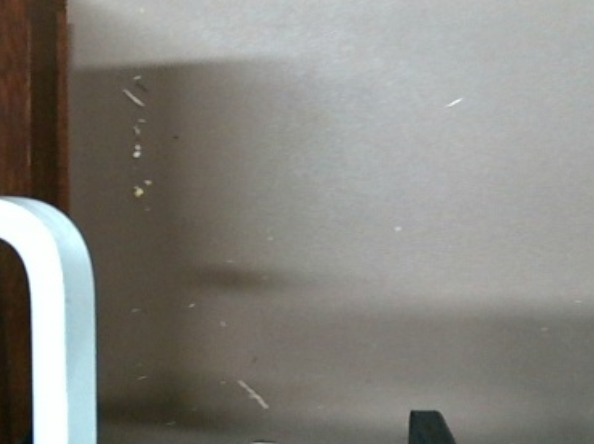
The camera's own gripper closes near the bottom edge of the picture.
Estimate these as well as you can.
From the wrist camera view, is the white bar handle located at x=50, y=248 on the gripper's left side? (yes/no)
yes
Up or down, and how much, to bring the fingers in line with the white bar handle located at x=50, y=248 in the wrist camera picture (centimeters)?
5.6 centimeters up relative to the gripper axis.
